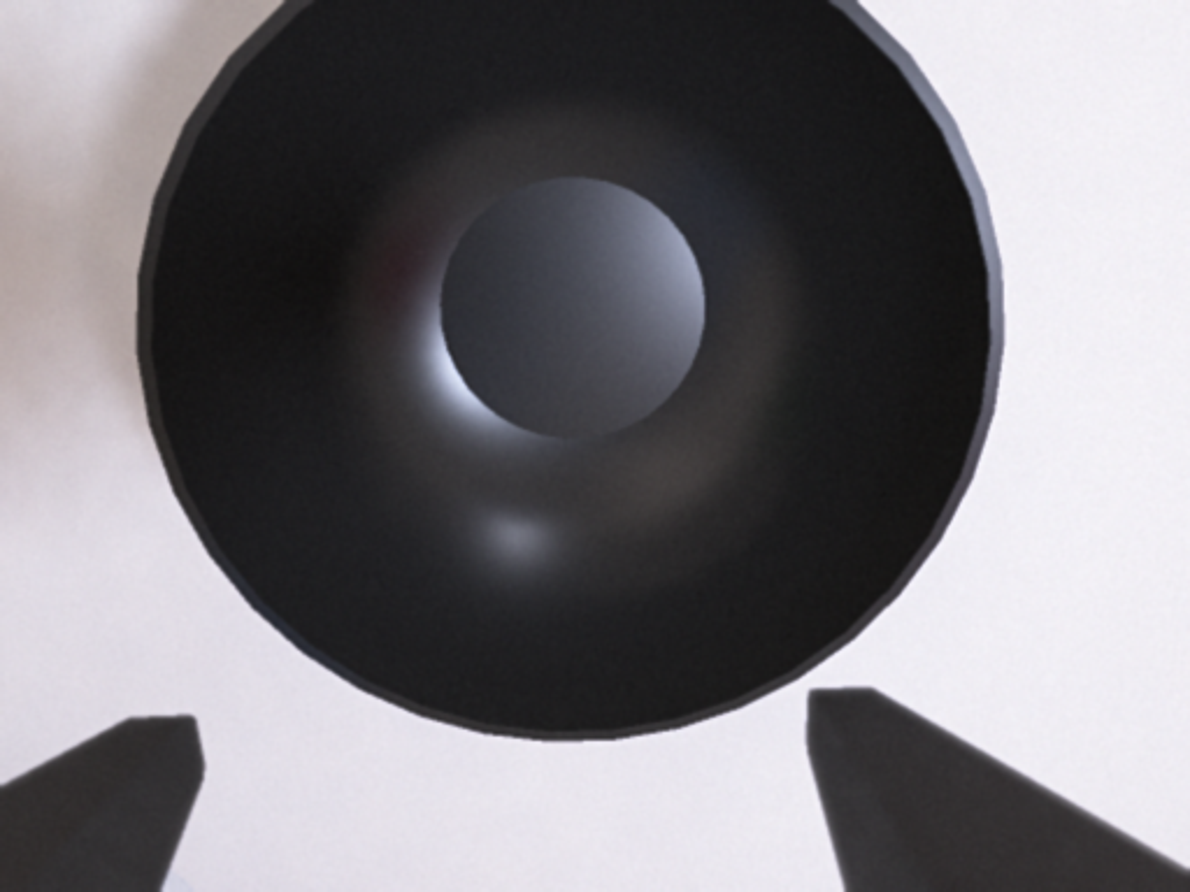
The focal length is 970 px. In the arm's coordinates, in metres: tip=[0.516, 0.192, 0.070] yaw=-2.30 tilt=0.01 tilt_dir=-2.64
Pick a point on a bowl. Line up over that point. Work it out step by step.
Bowl: at (570, 347)
Going straight down, the gripper lands at: (536, 351)
Offset right in the picture ~ 0.009 m
Offset up in the picture ~ 0.001 m
Picture right, in the arm's axes = (cos(yaw), sin(yaw)) = (cos(-2.30), sin(-2.30)) = (-0.666, -0.746)
Picture up, in the arm's axes = (-sin(yaw), cos(yaw)) = (0.746, -0.666)
Move = offset right * picture right + offset up * picture up = 0.009 * (-0.666, -0.746) + 0.001 * (0.746, -0.666) = (-0.005, -0.007) m
Target = tip + move = (0.516, 0.192) + (-0.005, -0.007) = (0.511, 0.185) m
Length of the move = sqrt((-0.005)**2 + (-0.007)**2) = 0.009 m
Already lined up (within 0.02 m)? 0.009 < 0.02, so yes
